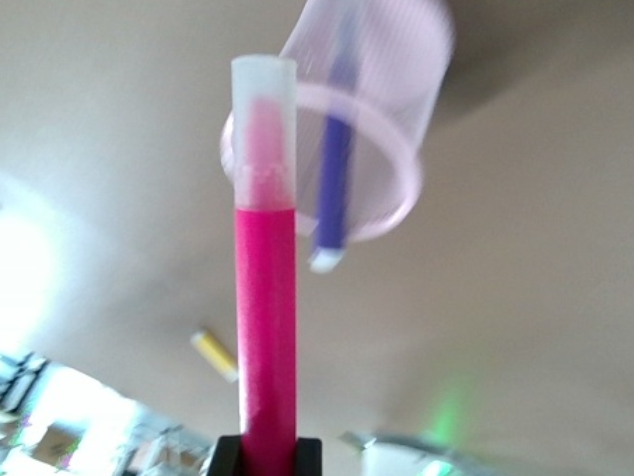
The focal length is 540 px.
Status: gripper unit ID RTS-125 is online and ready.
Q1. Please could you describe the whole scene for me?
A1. A bright pink marker with a translucent cap is held in dark gripper jaws above a plain, light brownish surface. Behind it is a pale pink mesh cup with a purple marker in it, and a small yellow object lies on the surface nearby. Bright light and some blurry clutter appear at the left, with a pale object and a green glow at the lower right.

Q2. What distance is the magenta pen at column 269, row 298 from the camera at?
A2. 13.1 cm from the camera.

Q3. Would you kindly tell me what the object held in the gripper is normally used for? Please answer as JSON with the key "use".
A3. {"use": "writing, drawing or highlighting"}

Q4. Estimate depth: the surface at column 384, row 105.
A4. Close to 21.9 cm.

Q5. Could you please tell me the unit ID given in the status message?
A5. The unit ID is RTS-125.

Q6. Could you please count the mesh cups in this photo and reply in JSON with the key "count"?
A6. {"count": 1}

